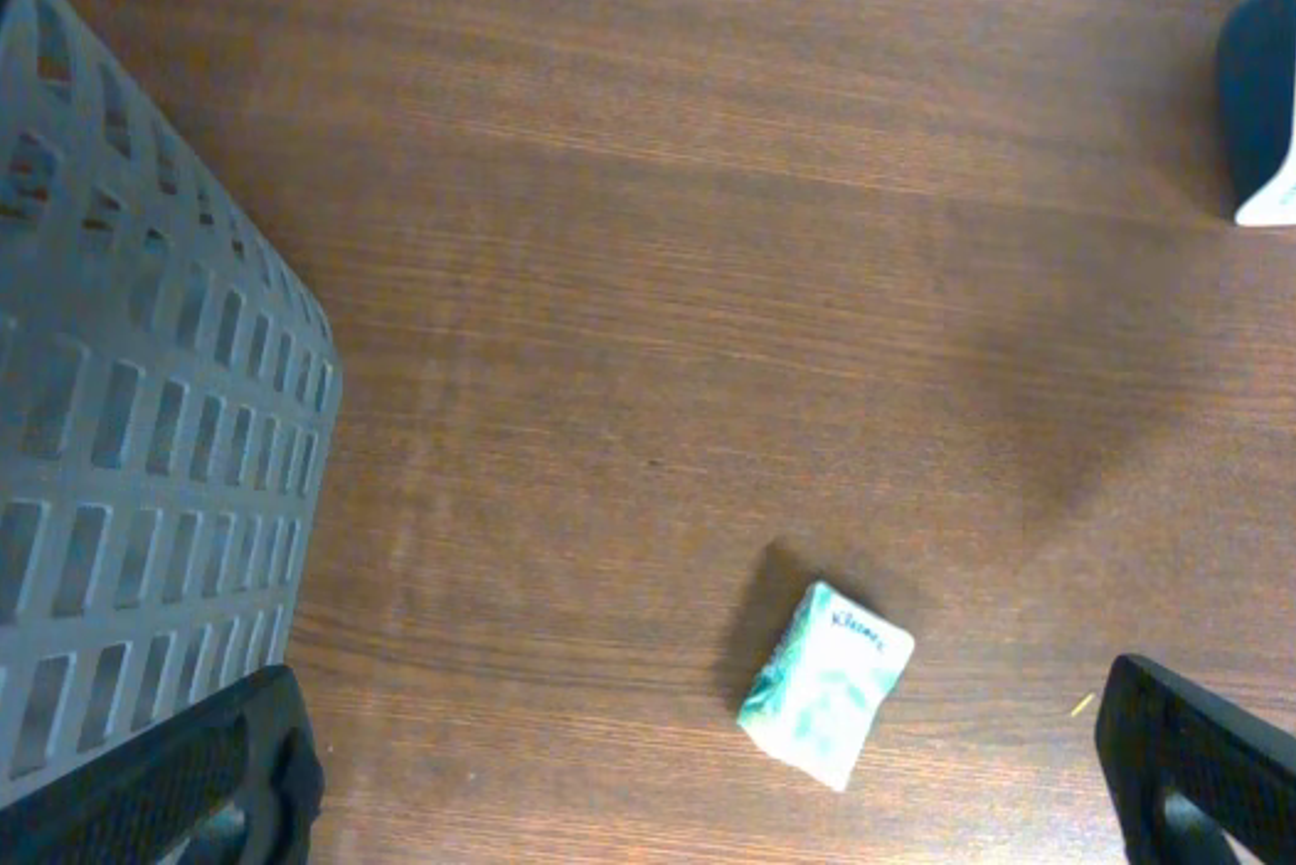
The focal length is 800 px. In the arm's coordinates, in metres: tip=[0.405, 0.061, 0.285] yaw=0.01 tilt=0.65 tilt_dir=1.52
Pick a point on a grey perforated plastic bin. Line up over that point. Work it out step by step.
Grey perforated plastic bin: at (129, 363)
Where the gripper would land: (681, 610)
Error right in the picture ≈ -0.151 m
Error up in the picture ≈ 0.071 m
Picture right, in the arm's axes = (cos(yaw), sin(yaw)) = (cos(0.01), sin(0.01)) = (1.000, 0.010)
Picture up, in the arm's axes = (-sin(yaw), cos(yaw)) = (-0.010, 1.000)
Move = error right × picture right + error up × picture up = -0.151 × (1.000, 0.010) + 0.071 × (-0.010, 1.000) = (-0.152, 0.069) m
Target = tip + move = (0.405, 0.061) + (-0.152, 0.069) = (0.253, 0.130) m
Length of the move = √((-0.152)² + 0.069²) = 0.167 m
Lined up to begin with (within 0.02 m)? 0.167 ≥ 0.02, so no
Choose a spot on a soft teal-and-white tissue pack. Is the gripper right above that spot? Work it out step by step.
Soft teal-and-white tissue pack: at (836, 666)
Where the gripper would land: (681, 610)
Error right in the picture ≈ 0.069 m
Error up in the picture ≈ -0.023 m
Picture right, in the arm's axes = (cos(yaw), sin(yaw)) = (cos(0.01), sin(0.01)) = (1.000, 0.010)
Picture up, in the arm's axes = (-sin(yaw), cos(yaw)) = (-0.010, 1.000)
Move = error right × picture right + error up × picture up = 0.069 × (1.000, 0.010) + (-0.023) × (-0.010, 1.000) = (0.069, -0.022) m
Target = tip + move = (0.405, 0.061) + (0.069, -0.022) = (0.474, 0.039) m
Length of the move = √(0.069² + (-0.022)²) = 0.072 m
Lined up (within 0.02 m)? 0.072 ≥ 0.02, so no
